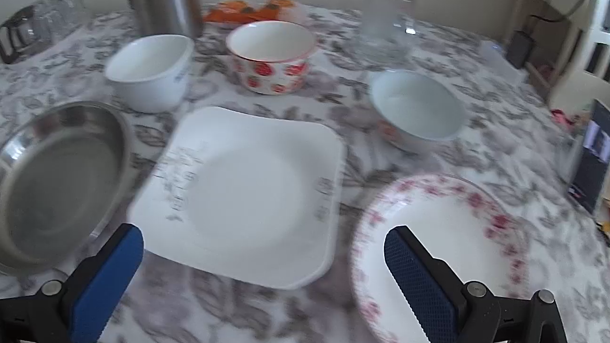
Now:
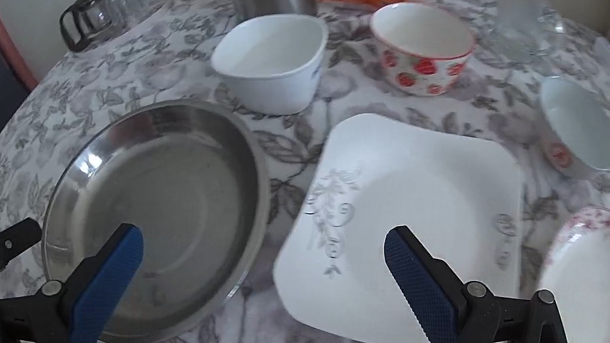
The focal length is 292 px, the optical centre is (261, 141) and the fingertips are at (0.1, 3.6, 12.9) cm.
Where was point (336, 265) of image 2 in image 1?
[178, 215]
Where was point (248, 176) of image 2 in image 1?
[120, 155]
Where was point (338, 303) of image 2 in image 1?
[177, 240]
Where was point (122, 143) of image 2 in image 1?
[37, 137]
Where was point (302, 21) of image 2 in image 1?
[175, 39]
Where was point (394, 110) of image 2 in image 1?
[243, 106]
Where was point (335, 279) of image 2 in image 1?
[177, 224]
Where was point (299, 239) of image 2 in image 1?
[148, 193]
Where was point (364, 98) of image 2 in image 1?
[221, 98]
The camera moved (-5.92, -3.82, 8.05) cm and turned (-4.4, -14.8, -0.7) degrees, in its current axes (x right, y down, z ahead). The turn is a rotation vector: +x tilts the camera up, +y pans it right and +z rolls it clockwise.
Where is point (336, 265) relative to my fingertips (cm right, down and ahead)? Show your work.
In image 1: (178, 215)
Lens distortion: too large to triangulate
Depth ≈ 18.1 cm
Right of the camera ≈ 5.1 cm
Down from the camera ≈ 8.4 cm
Offset = (right, down, depth) − fingertips = (5.1, 8.4, 18.1) − (0.1, 3.6, 12.9) = (5.0, 4.8, 5.2) cm
Between the fingers? no
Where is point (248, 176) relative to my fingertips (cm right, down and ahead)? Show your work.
In image 1: (120, 155)
Lens distortion: noticeable, but triangulation still works here
Corrected for the turn = (120, 155) rotated by (4.4, 14.8, 0.7) degrees = (204, 131)
Disparity in y = 131 − 176 = -45 px
Pixels from centre = 131 − 141 = -10 px
Depth = (focal length × move down − pixels from centre × move ahead) / disparity = (292 × (-3.82) − (-10) × 8.05) / (-45) = (-1115.44 − (-80.5)) / (-45) = -1034.94 / (-45) = 23.0 cm
Right of the camera = (x − centre x) × depth / focal length = (248 − 261) × 23.0 / 292 = -1.0 cm
Down from the camera = (y − centre y) × depth / focal length = (176 − 141) × 23.0 / 292 = 2.8 cm
Offset = (right, down, depth) − fingertips = (-1.0, 2.8, 23.0) − (0.1, 3.6, 12.9) = (-1.1, -0.8, 10.1) cm
Between the fingers? no
